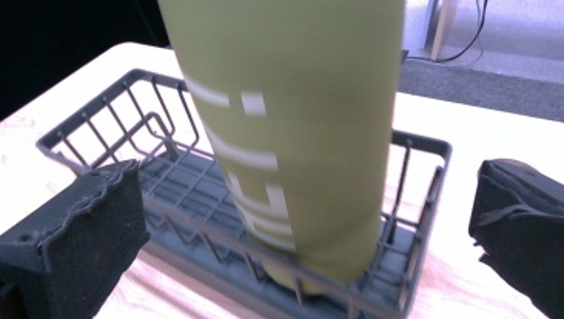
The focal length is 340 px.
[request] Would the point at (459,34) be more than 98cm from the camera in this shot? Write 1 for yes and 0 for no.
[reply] 1
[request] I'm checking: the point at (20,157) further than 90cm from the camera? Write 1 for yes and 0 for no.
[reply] 0
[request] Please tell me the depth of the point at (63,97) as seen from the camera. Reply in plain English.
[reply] The depth is 45.3cm.
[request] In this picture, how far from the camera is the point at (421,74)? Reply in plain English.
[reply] That's 141.2cm.
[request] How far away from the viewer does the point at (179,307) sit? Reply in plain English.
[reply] Its depth is about 23.6cm.
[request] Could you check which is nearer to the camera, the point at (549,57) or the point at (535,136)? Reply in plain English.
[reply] Looks like the point at (535,136).
